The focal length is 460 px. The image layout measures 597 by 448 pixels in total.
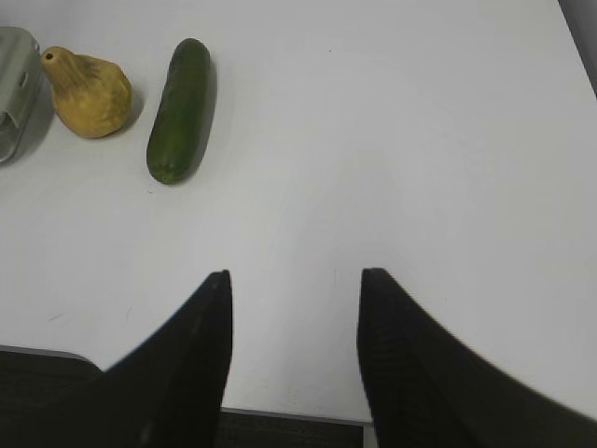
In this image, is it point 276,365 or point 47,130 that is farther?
point 47,130

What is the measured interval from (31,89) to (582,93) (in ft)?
1.808

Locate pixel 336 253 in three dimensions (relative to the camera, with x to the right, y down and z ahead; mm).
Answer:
(30, 38, 378)

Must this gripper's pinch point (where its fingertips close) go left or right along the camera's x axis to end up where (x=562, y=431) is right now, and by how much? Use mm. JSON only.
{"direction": "right", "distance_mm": 34}

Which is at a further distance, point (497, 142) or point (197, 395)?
point (497, 142)

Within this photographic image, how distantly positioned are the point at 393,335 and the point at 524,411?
29 mm

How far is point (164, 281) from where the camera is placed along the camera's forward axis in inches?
14.16

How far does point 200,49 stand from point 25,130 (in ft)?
0.598

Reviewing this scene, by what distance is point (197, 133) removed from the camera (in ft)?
1.334

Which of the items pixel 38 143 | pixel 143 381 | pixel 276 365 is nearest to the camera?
pixel 143 381

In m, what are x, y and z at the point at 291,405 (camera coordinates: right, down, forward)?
(-0.006, 0.135, 0.313)

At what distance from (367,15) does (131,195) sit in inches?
14.05

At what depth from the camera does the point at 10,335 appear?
0.333 m

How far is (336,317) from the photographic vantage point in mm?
348

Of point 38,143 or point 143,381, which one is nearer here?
point 143,381

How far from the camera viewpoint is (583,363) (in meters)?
0.335

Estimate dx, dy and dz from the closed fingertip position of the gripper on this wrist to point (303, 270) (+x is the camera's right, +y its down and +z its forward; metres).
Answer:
(0.004, 0.026, 0.248)

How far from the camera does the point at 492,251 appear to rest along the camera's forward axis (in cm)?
38.4

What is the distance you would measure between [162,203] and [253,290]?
0.377 ft

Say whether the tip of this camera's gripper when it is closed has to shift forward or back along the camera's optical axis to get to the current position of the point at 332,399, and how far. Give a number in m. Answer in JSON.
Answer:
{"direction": "forward", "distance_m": 0.196}

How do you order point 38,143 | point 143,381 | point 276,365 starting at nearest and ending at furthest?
point 143,381 < point 276,365 < point 38,143

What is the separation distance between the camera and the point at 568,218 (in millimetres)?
404

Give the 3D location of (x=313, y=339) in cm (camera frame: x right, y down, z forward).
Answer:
(1.0, 9.8, 33.8)

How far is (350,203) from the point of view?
405 millimetres

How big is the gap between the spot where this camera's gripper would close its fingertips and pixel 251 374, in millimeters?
225

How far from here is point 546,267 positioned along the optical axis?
1.238ft
